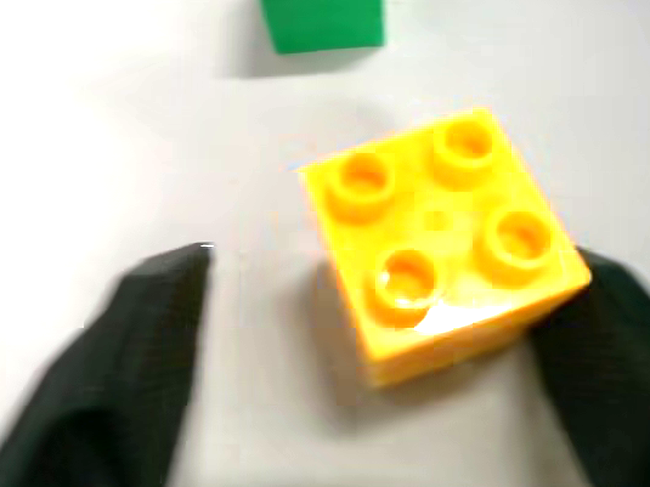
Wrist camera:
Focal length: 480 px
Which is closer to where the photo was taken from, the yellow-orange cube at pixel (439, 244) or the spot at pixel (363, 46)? yellow-orange cube at pixel (439, 244)
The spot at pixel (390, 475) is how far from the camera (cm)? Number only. 9.1
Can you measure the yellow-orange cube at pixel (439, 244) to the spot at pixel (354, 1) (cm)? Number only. 7.2
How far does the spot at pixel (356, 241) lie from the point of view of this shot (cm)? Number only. 8.0
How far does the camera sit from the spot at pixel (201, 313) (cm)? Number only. 9.2
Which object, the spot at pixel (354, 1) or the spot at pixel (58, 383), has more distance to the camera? spot at pixel (354, 1)
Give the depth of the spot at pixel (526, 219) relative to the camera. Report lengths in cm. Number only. 7.8
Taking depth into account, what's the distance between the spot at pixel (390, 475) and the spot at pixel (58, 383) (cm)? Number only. 6.1
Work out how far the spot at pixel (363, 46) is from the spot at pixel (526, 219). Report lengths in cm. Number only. 7.8
